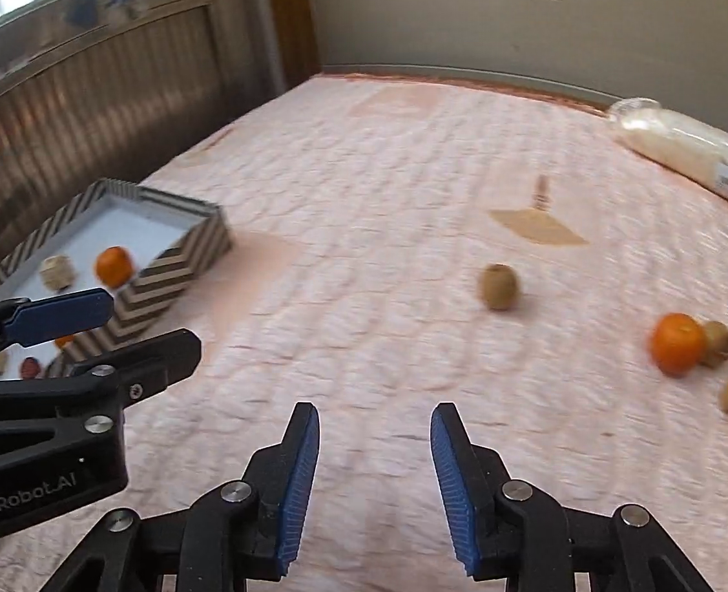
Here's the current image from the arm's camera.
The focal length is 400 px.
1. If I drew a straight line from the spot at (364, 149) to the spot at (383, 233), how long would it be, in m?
0.147
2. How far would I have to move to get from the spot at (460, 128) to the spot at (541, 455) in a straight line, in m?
0.359
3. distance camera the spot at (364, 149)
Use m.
0.383
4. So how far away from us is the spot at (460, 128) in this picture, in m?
0.405
